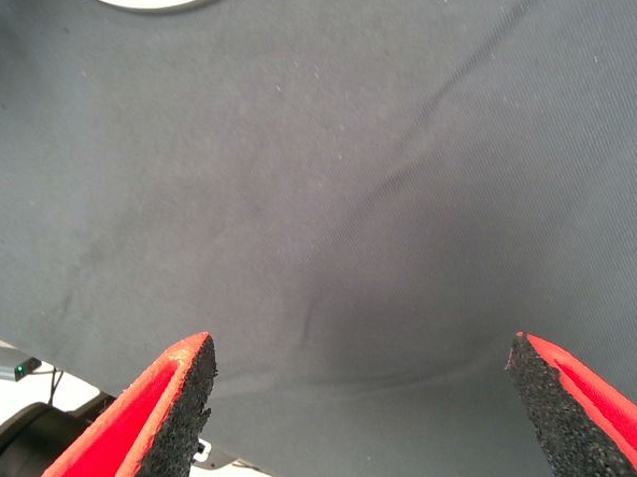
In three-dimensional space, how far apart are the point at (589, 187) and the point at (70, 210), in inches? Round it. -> 9 inches
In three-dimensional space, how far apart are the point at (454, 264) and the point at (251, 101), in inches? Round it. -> 4 inches
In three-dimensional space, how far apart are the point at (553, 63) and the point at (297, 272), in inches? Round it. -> 5 inches
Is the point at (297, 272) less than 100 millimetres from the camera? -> no
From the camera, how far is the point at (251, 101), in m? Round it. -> 0.18 metres
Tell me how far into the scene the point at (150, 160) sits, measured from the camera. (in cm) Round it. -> 19 centimetres
